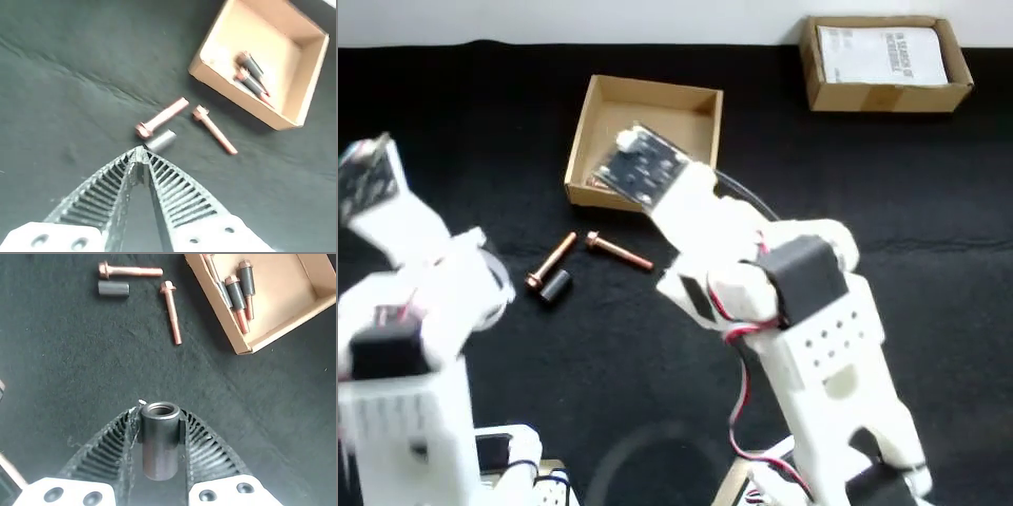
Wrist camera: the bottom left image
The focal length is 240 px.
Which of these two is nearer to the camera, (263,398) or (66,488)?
(66,488)

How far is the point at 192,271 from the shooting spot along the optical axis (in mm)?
322

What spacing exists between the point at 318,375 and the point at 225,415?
0.528 feet

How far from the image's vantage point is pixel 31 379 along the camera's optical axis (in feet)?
0.916

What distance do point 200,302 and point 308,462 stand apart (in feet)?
0.909

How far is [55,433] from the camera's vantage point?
0.282 metres

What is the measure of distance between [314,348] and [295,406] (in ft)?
0.302

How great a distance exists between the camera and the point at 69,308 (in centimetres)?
29.1

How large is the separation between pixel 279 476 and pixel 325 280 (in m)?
0.276

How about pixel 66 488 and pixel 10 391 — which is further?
pixel 10 391

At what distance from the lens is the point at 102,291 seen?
285mm

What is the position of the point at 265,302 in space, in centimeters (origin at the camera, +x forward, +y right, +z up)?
(33.4, 13.8, 10.3)

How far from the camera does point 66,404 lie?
11.26 inches

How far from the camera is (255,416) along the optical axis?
33.3 cm

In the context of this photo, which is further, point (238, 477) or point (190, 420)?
point (190, 420)

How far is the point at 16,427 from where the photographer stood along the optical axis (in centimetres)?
27.3

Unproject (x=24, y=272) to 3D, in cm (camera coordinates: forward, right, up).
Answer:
(28.4, -16.8, 12.4)

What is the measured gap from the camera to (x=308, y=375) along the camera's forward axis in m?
0.355

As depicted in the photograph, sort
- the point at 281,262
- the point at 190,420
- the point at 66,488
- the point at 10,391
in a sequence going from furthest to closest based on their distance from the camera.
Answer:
the point at 281,262, the point at 10,391, the point at 190,420, the point at 66,488

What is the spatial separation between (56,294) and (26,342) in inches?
2.67

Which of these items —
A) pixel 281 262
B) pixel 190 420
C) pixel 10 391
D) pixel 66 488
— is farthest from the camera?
pixel 281 262

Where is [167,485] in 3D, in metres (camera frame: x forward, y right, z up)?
(0.301, 0.002, -0.137)

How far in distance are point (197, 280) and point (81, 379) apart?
0.656 ft
